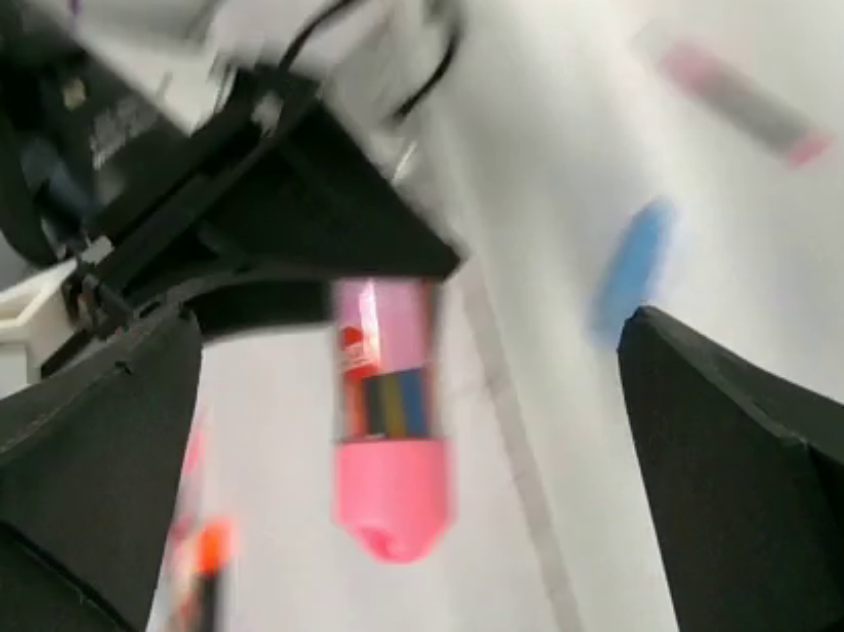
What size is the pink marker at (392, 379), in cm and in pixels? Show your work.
True span: about 10.0 cm
Edge pixels: (392, 280), (392, 561)
Span in pixels = 561 - 280 = 281 px
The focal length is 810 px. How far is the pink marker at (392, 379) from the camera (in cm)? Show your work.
Distance = focal length * true span / span in pixels = 810 * 10.0 / 281 = 28.8 cm
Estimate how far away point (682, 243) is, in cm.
48.1
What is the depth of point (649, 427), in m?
0.132
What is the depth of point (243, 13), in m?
0.896
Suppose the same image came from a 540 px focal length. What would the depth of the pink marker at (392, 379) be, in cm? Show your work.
Distance = focal length * true span / span in pixels = 540 * 10.0 / 281 = 19.2 cm
